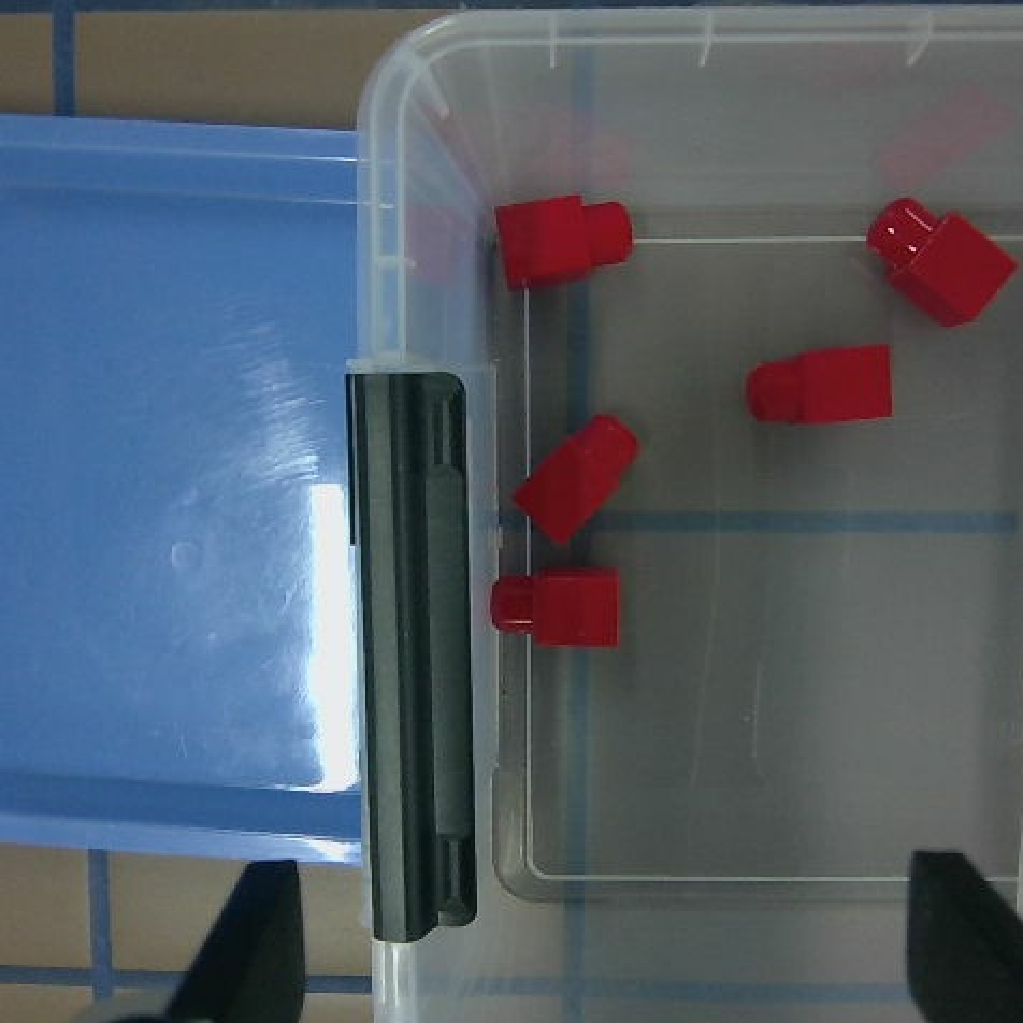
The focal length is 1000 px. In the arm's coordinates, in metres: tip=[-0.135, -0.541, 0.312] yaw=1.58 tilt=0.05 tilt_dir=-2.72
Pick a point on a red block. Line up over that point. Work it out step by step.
Red block: at (570, 484)
Spot straight below the gripper: (567, 607)
Error right in the image ≈ 0.002 m
Error up in the image ≈ 0.054 m
Image right, in the arm's axes = (cos(yaw), sin(yaw)) = (cos(1.58), sin(1.58)) = (-0.009, 1.000)
Image up, in the arm's axes = (-sin(yaw), cos(yaw)) = (-1.000, -0.009)
Move = error right × image right + error up × image up = 0.002 × (-0.009, 1.000) + 0.054 × (-1.000, -0.009) = (-0.054, 0.002) m
New position = tip + move = (-0.135, -0.541) + (-0.054, 0.002) = (-0.189, -0.539) m
Distance to move = √((-0.054)² + 0.002²) = 0.054 m
Already lined up (within 0.02 m)? 0.054 ≥ 0.02, so no
